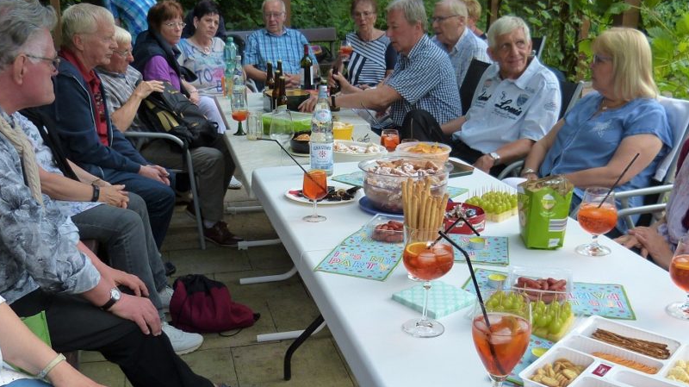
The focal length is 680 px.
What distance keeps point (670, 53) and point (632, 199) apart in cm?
187

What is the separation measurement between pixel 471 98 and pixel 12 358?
3411 mm

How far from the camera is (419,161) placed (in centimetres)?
239

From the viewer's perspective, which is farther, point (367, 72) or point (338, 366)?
point (367, 72)

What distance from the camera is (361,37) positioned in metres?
6.00

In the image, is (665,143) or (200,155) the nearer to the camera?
(665,143)

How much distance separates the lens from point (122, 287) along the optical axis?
90.9 inches

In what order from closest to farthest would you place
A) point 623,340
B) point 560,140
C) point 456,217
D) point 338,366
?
point 623,340 → point 456,217 → point 338,366 → point 560,140

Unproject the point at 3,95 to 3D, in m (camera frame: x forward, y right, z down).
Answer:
(2.20, -1.11, -0.32)

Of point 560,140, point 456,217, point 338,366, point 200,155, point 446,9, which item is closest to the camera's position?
point 456,217

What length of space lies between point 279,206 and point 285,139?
3.96ft

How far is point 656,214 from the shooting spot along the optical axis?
2807 mm

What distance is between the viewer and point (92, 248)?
2.69 meters

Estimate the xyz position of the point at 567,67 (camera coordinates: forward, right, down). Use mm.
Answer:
(5874, 1896, -1071)

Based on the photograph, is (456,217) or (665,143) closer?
(456,217)

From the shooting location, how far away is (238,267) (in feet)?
12.1

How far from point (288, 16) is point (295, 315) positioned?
379cm

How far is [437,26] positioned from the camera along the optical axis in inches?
202

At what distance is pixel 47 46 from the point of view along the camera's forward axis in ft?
7.47

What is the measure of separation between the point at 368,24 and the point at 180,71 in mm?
1793

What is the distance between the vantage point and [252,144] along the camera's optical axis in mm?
3318

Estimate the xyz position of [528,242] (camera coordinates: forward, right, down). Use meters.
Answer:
(1.79, 0.48, 0.13)

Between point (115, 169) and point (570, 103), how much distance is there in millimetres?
2358
